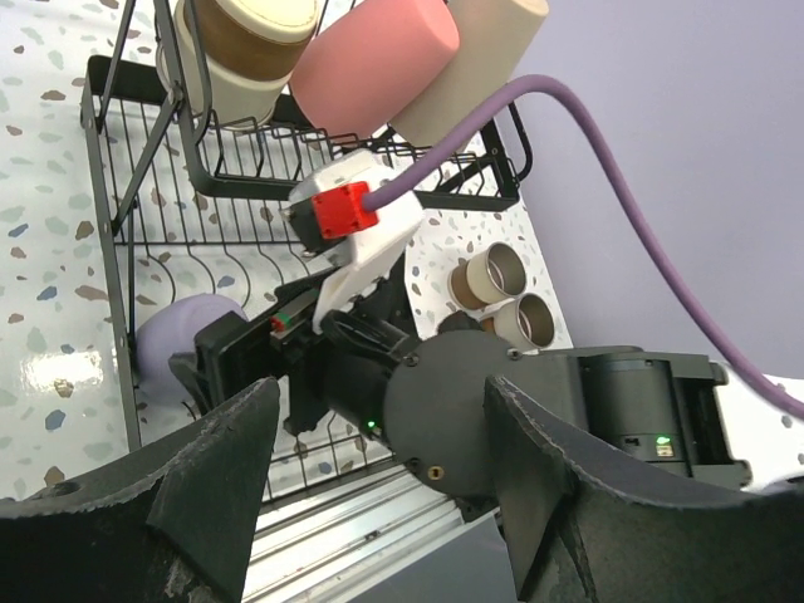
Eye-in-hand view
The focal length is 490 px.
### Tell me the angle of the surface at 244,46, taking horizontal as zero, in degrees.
85

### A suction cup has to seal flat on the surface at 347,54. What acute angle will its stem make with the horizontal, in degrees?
20

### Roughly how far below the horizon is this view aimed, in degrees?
49

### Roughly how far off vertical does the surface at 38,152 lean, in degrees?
90

